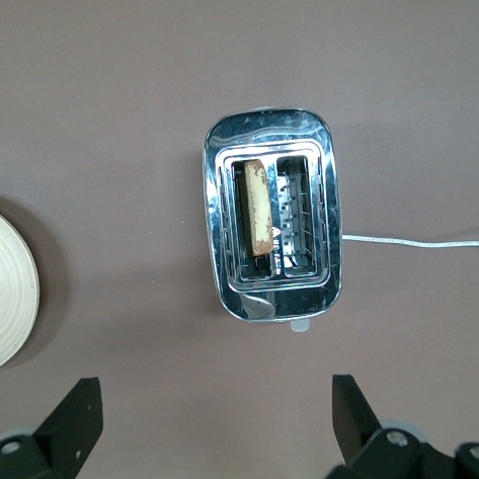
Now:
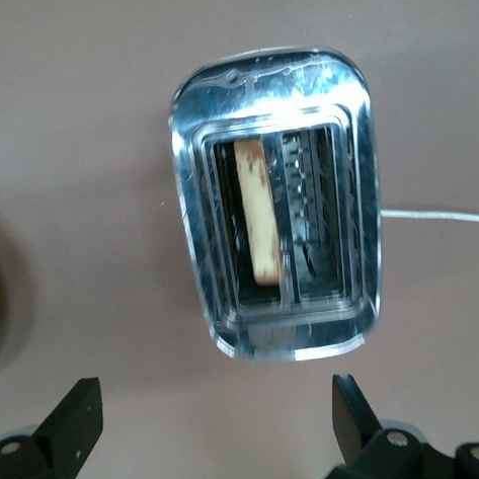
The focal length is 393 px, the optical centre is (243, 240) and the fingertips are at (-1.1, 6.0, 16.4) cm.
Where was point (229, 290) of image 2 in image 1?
[235, 265]
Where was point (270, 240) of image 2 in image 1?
[267, 218]
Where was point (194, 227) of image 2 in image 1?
[214, 215]
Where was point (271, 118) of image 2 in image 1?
[270, 148]
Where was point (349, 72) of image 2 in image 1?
[319, 122]
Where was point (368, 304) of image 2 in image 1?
[332, 277]
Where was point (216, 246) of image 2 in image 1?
[228, 233]
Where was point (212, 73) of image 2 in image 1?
[233, 118]
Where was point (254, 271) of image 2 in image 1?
[254, 243]
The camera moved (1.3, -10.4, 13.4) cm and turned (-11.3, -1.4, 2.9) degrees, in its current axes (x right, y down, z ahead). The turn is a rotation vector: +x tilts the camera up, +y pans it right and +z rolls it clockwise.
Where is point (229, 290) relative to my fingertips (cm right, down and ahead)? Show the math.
Match in image 1: (235, 265)
Lens distortion: small
Corrected for the turn = (235, 265) rotated by (11.3, 1.4, -2.9) degrees = (244, 187)
Parallax in y = 187 − 290 = -103 px
Pixels from centre = 187 − 240 = -53 px
Depth = (focal length × move down − pixels from centre × move ahead) / parallax = (393 × (-10.4) − (-53) × 13.4) / (-103) = (-4087.2 − (-710.2)) / (-103) = -3377 / (-103) = 32.8 cm
Right of the camera = (x − centre x) × depth / focal length = (229 − 243) × 32.8 / 393 = -1.2 cm
Down from the camera = (y − centre y) × depth / focal length = (290 − 240) × 32.8 / 393 = 4.2 cm
Offset = (right, down, depth) − fingertips = (-1.2, 4.2, 32.8) − (-1.1, 6.0, 16.4) = (-0.1, -1.8, 16.4) cm
Would closing now pinch that exact spot? no
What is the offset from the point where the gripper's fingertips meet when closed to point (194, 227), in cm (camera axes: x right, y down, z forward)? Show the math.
Match in image 1: (214, 215)
Lens distortion: small
Corrected for the turn = (214, 215) rotated by (11.3, 1.4, -2.9) degrees = (220, 137)
Parallax in y = 137 − 227 = -90 px
Pixels from centre = 137 − 240 = -103 px
Depth = (focal length × move down − pixels from centre × move ahead) / parallax = (393 × (-10.4) − (-103) × 13.4) / (-90) = (-4087.2 − (-1380.2)) / (-90) = -2707 / (-90) = 30.1 cm
Right of the camera = (x − centre x) × depth / focal length = (194 − 243) × 30.1 / 393 = -3.8 cm
Down from the camera = (y − centre y) × depth / focal length = (227 − 240) × 30.1 / 393 = -1.0 cm
Offset = (right, down, depth) − fingertips = (-3.8, -1.0, 30.1) − (-1.1, 6.0, 16.4) = (-2.7, -7.0, 13.7) cm
Would closing now pinch that exact spot? no
